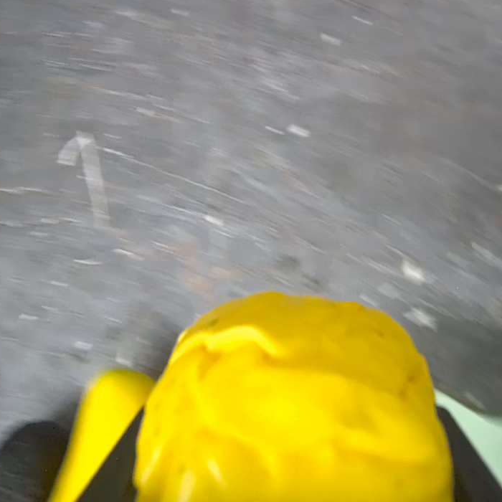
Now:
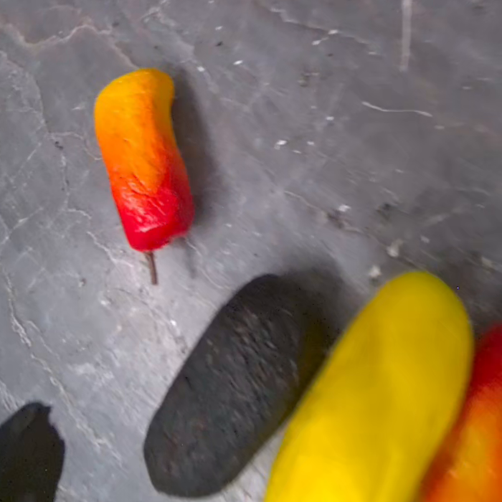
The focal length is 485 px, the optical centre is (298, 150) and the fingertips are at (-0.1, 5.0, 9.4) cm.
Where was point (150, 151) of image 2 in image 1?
out of view
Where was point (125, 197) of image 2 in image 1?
out of view
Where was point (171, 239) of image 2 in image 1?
out of view
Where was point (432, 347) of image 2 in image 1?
[113, 418]
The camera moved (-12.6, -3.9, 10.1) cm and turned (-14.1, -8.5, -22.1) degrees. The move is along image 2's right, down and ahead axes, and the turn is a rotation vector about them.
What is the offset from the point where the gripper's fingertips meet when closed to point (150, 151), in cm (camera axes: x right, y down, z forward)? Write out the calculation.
In image 1: out of view, so can't triangulate
Depth by eye ~ 21.4 cm
Right of the camera = (x - centre x) * depth / focal length = (150 - 298) * 21.4 / 485 = -6.5 cm
Down from the camera = (y - centre y) * depth / focal length = (151 - 150) * 21.4 / 485 = 0.0 cm
From the fingertips = (right, down, depth) - fingertips = (-6.5, 0.0, 21.4) - (-0.1, 5.0, 9.4) = (-6.4, -5.0, 12.0) cm
Between the fingers? no
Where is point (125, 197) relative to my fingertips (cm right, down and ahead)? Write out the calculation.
In image 1: out of view, so can't triangulate
Depth by eye ~ 21.0 cm
Right of the camera = (x - centre x) * depth / focal length = (125 - 298) * 21.0 / 485 = -7.5 cm
Down from the camera = (y - centre y) * depth / focal length = (197 - 150) * 21.0 / 485 = 2.0 cm
From the fingertips = (right, down, depth) - fingertips = (-7.5, 2.0, 21.0) - (-0.1, 5.0, 9.4) = (-7.4, -3.0, 11.6) cm
Between the fingers? no
